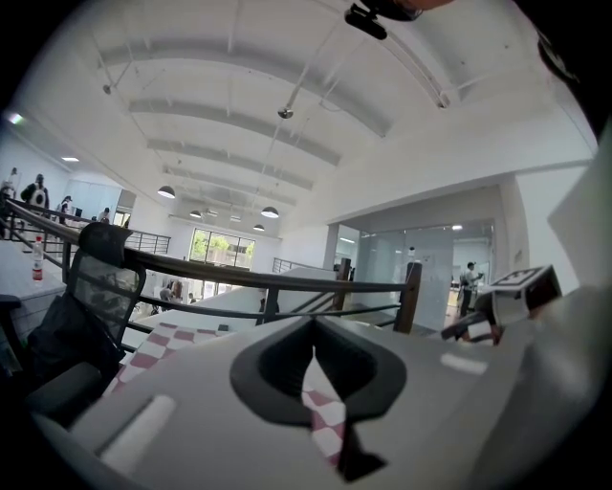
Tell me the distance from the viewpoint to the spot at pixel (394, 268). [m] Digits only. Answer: 3.741
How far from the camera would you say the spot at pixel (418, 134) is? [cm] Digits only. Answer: 146.3
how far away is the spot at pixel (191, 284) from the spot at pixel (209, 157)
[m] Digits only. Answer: 4.159
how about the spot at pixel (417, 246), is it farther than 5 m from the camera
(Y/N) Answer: N
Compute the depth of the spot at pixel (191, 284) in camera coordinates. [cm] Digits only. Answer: 414.3
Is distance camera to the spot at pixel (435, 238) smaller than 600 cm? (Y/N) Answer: Y
